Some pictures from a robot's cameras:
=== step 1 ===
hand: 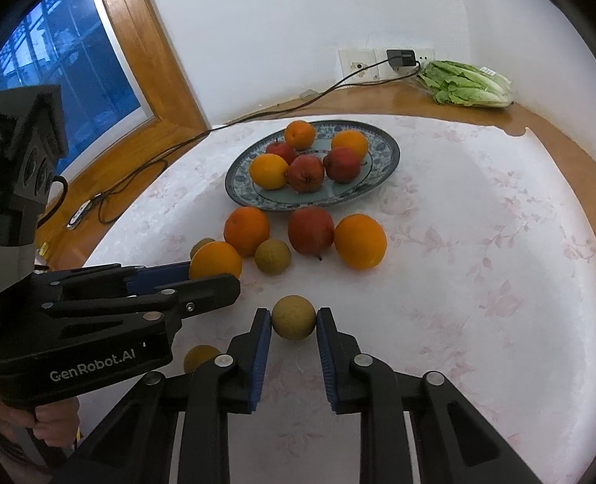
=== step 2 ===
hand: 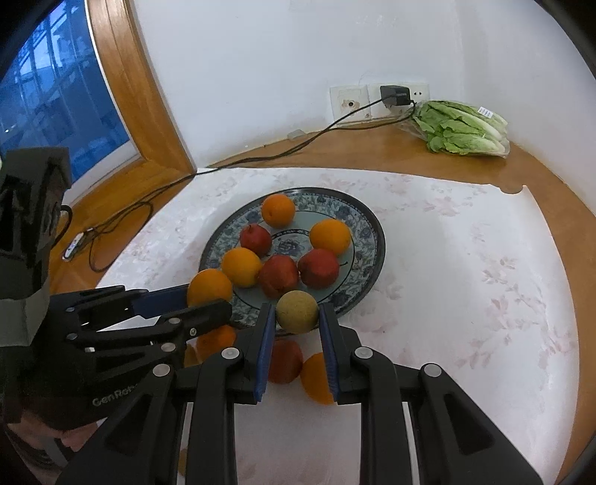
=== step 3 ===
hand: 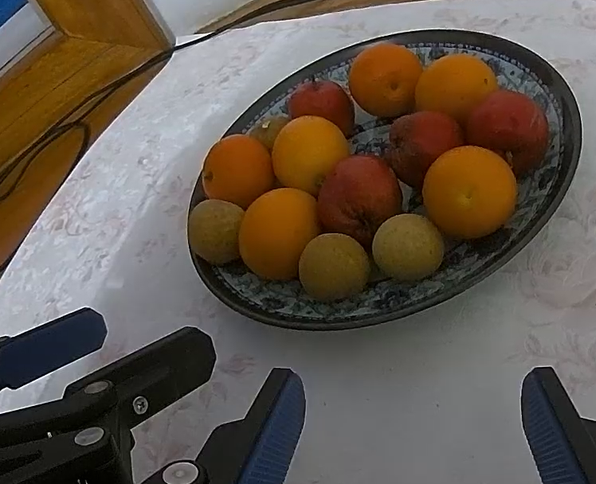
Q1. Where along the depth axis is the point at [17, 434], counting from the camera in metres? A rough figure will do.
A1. around 0.10 m

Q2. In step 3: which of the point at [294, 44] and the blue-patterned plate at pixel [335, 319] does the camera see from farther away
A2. the point at [294, 44]

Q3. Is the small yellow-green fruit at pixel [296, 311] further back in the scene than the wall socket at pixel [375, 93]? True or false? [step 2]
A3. false

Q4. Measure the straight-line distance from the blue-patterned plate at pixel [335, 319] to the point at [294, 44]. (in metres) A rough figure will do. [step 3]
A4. around 0.26 m

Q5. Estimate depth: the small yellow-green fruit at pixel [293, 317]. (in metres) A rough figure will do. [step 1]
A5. around 0.11 m

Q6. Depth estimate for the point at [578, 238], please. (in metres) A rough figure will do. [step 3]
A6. around 0.15 m

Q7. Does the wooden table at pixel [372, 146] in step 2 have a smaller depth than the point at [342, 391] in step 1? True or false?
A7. false

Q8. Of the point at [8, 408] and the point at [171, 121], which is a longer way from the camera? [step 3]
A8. the point at [171, 121]

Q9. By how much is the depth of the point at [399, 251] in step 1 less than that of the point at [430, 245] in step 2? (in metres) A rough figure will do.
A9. 0.04 m

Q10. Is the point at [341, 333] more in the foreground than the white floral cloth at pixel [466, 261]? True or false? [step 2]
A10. true

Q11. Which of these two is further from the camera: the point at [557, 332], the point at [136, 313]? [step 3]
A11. the point at [136, 313]

